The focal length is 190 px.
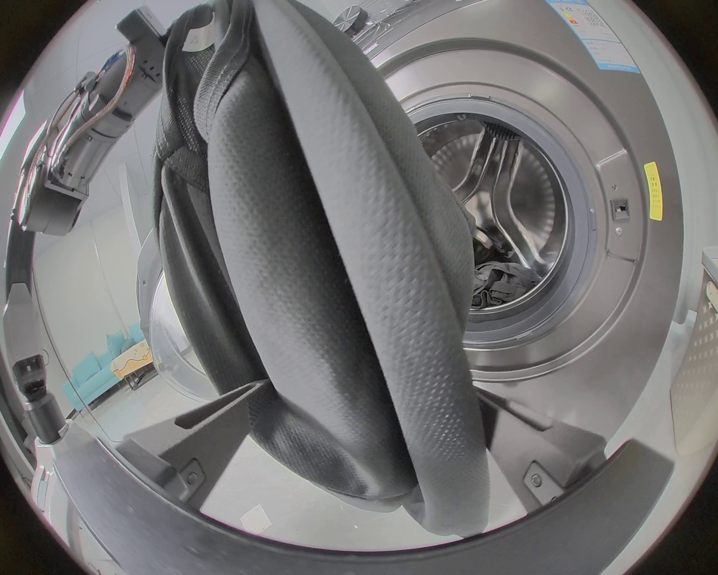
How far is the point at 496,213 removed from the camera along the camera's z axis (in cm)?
38.3

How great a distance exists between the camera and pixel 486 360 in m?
0.260

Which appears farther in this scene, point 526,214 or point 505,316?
point 526,214

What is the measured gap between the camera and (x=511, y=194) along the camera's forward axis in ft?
1.148

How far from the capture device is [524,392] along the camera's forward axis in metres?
0.225

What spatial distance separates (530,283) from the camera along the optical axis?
287mm

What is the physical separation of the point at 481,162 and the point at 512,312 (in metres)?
0.353

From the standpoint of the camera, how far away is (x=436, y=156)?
1.427 feet

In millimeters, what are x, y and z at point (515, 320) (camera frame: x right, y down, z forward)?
(221, 47, 229)

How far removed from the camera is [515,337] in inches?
8.45

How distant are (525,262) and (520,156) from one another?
255mm

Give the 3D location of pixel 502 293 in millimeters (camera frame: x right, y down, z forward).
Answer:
(242, 10, 285)

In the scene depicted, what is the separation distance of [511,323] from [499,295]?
7.4cm

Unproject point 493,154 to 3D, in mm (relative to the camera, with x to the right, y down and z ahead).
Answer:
(305, -304, 336)

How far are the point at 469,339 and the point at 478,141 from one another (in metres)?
0.450

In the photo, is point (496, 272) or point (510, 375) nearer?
point (510, 375)

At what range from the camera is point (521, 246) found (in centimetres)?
38.5

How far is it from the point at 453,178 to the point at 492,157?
109 millimetres

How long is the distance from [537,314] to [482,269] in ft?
0.812

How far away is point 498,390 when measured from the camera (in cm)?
25.4
